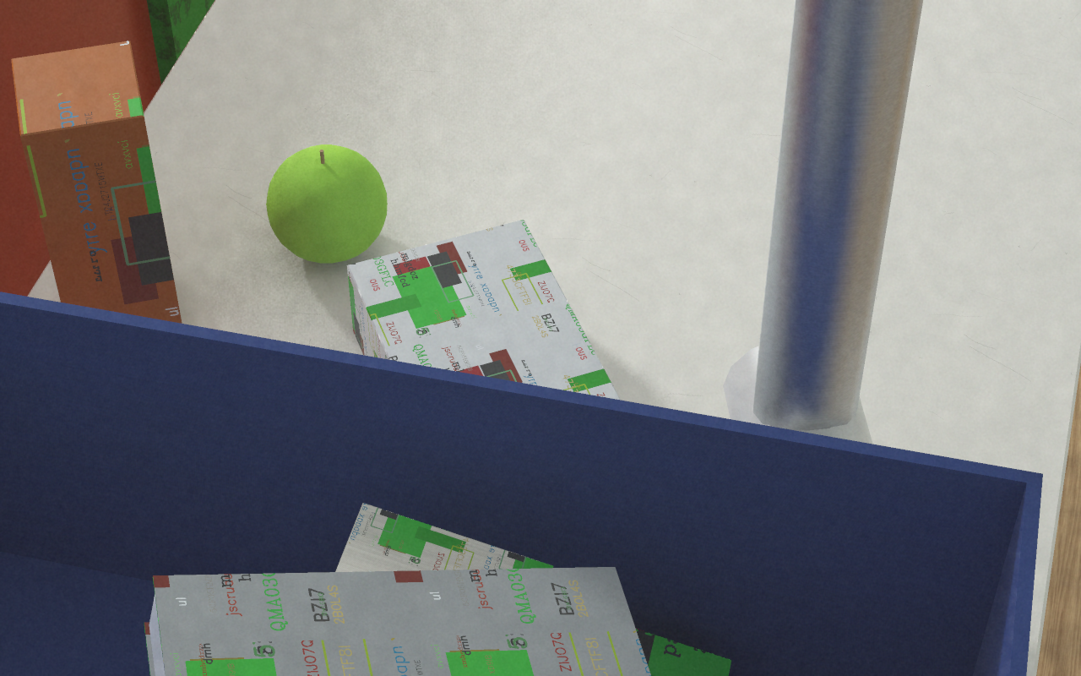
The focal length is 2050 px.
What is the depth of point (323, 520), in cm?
108.4
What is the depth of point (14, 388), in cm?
106.2
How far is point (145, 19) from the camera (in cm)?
225.4
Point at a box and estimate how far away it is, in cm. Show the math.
Position in the image: (95, 180)
Opposite edges: (36, 202), (155, 180)
Size in the image = sqrt((155 - 36)^2 + (202 - 180)^2) = 121 px
Physical size ≈ 6.8 cm
Depth = focal length * physical size / size in the image = 2050 * 6.8 / 121 = 115.2 cm
